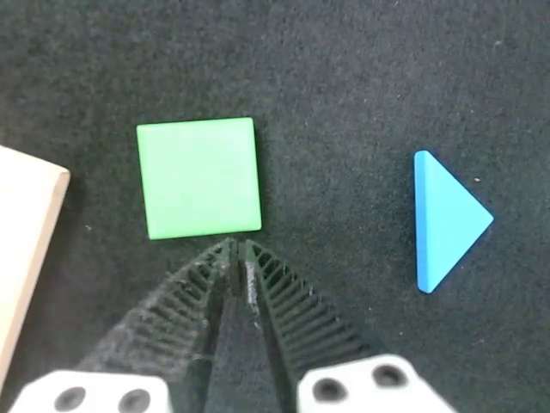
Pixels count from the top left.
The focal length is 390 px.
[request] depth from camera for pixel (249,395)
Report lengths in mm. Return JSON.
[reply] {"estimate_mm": 141}
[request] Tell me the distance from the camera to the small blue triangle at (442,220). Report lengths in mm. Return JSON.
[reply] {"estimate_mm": 131}
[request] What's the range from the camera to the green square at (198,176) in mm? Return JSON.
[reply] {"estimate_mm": 123}
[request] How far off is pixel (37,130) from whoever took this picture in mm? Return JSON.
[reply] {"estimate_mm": 126}
